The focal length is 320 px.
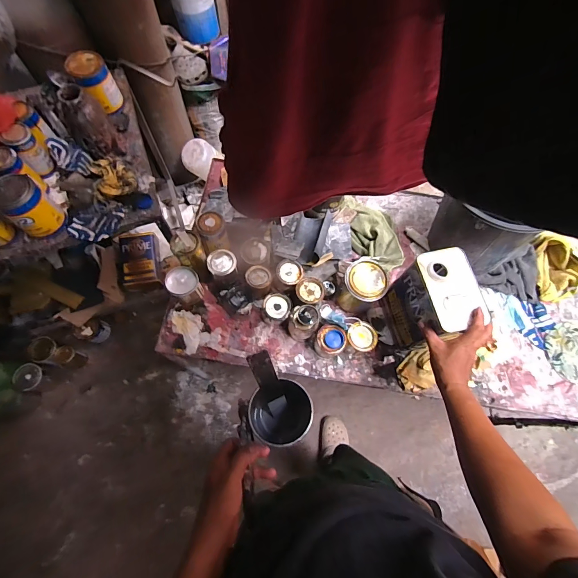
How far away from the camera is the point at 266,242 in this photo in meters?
0.836

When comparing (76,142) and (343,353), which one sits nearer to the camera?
(343,353)

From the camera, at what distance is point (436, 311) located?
60.3cm

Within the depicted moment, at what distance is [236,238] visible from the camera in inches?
34.20

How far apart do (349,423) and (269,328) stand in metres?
0.802

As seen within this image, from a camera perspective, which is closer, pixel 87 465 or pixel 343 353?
pixel 343 353

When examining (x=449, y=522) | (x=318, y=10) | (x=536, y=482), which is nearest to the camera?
(x=318, y=10)

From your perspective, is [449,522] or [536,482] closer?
[536,482]

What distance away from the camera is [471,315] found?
61.4 centimetres

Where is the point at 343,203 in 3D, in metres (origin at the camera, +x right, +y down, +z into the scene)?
(0.161, -0.254, 0.946)

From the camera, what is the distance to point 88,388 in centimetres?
143.4

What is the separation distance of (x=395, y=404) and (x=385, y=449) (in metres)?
0.205

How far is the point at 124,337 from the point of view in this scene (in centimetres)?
154.7

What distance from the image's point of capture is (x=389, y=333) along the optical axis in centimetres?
84.0

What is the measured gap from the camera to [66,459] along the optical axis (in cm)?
127.9

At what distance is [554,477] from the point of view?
140.0 cm

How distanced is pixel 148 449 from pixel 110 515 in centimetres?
27.2

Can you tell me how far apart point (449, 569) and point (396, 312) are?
1.834 feet

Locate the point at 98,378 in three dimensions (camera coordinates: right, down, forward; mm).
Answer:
(-838, 394, 1406)

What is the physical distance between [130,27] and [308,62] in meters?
1.300

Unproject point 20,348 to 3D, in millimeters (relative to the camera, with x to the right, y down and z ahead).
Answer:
(-1187, 265, 1413)

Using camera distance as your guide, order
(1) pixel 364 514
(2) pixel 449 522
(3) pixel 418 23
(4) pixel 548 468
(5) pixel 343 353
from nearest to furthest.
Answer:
1. (3) pixel 418 23
2. (1) pixel 364 514
3. (5) pixel 343 353
4. (2) pixel 449 522
5. (4) pixel 548 468

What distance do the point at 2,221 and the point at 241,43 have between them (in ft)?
3.064
